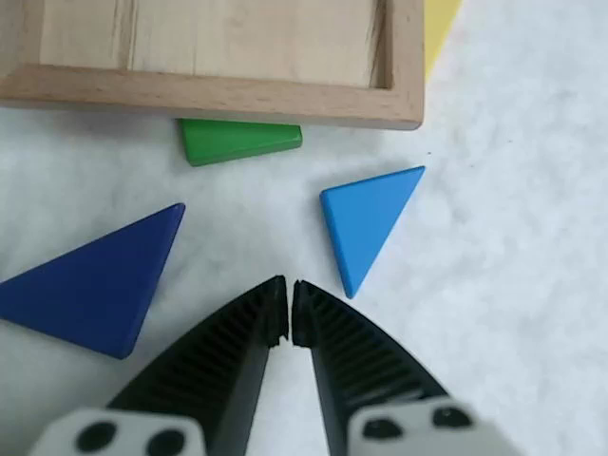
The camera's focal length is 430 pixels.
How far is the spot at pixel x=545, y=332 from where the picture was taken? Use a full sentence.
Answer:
The spot at pixel x=545, y=332 lies at roughly 13.9 cm from the camera.
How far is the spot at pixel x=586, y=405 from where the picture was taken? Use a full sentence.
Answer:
The spot at pixel x=586, y=405 lies at roughly 13.8 cm from the camera.
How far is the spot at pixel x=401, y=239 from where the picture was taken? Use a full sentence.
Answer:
The spot at pixel x=401, y=239 lies at roughly 13.7 cm from the camera.
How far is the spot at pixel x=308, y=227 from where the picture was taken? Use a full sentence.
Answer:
The spot at pixel x=308, y=227 lies at roughly 13.5 cm from the camera.
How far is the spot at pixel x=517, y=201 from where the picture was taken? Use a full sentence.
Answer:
The spot at pixel x=517, y=201 lies at roughly 14.1 cm from the camera.
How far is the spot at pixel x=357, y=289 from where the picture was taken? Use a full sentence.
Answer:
The spot at pixel x=357, y=289 lies at roughly 13.2 cm from the camera.
